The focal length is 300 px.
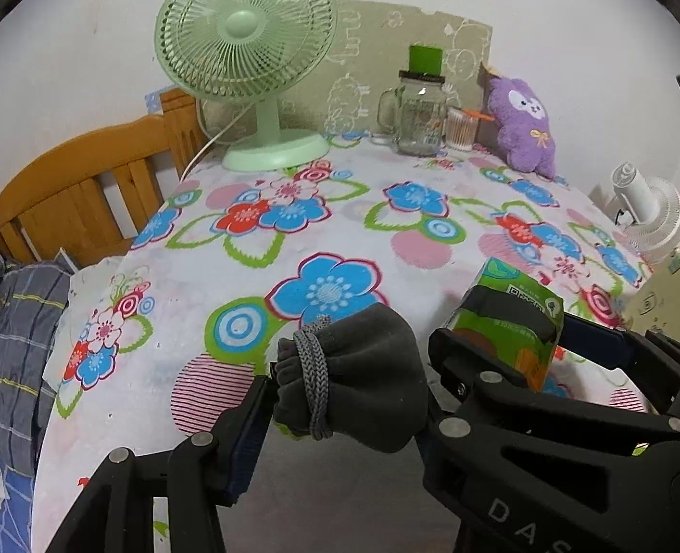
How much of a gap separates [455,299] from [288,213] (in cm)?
18.4

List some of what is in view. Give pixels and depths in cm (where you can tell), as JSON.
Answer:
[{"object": "flowered tablecloth", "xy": [335, 220], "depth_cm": 28.5}, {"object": "grey drawstring pouch", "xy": [350, 379], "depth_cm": 9.2}, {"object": "purple plush toy", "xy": [525, 129], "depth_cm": 40.9}, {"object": "green desk fan", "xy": [249, 52]}]

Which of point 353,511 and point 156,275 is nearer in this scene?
point 353,511

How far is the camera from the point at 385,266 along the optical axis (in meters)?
0.233

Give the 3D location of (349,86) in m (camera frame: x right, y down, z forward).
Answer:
(0.019, -0.360, 0.477)

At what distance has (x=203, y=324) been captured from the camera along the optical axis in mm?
190

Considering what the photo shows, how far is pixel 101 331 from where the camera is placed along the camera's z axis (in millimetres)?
181

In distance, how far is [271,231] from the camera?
27.3cm

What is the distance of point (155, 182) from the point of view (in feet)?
1.747

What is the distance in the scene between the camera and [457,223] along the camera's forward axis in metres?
0.286

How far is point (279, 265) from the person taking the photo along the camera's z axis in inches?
9.27

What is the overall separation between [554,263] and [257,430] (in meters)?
0.301

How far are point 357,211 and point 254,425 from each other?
24.9 cm

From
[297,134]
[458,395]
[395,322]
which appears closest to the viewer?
[458,395]

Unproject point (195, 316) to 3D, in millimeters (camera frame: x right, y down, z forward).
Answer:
(-105, 27, 195)

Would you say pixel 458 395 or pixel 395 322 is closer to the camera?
pixel 458 395

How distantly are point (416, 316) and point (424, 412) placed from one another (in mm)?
117

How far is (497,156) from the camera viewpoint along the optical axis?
0.486 meters
